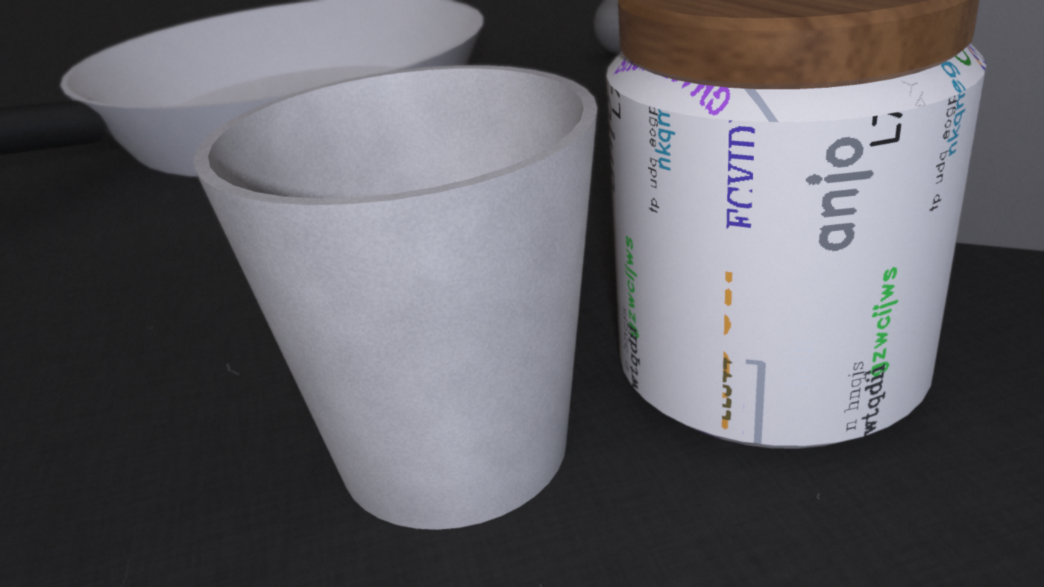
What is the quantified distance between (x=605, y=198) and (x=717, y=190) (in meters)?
0.188

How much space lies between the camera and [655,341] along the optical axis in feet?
0.752

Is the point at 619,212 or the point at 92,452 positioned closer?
the point at 619,212

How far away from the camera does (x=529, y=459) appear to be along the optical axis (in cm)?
21.3

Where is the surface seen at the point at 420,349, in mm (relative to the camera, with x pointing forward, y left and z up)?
(179, 21, -12)

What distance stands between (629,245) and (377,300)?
0.080 metres

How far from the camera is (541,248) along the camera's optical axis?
17.9cm

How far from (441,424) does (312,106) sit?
9.2 centimetres

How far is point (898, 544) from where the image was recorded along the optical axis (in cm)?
19.8

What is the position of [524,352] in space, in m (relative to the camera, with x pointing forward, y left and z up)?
(0.192, -0.001, -0.013)

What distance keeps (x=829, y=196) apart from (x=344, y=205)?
0.103 m

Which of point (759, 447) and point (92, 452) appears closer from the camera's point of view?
point (759, 447)

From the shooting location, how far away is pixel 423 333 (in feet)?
0.580

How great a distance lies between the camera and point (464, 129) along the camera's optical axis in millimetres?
236

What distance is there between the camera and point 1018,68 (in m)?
0.281

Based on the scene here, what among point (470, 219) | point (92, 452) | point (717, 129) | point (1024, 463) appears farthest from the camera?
point (92, 452)

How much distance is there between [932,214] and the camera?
0.647 feet
